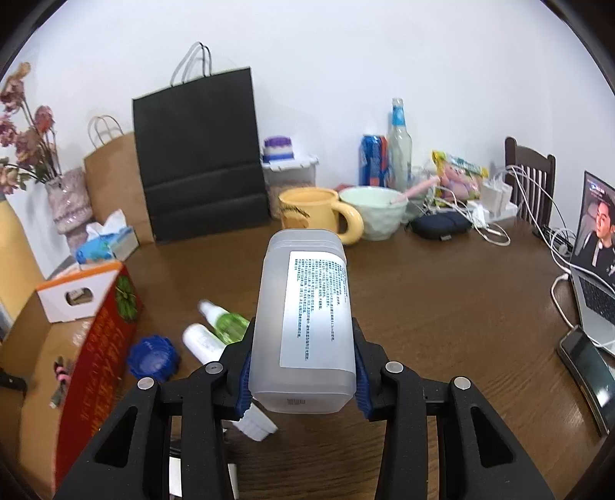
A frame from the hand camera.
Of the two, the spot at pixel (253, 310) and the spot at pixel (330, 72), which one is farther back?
the spot at pixel (330, 72)

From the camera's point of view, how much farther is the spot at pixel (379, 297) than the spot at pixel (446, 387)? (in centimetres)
approximately 19.9 centimetres

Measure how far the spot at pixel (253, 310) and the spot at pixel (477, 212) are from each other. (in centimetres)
approximately 49.6 centimetres

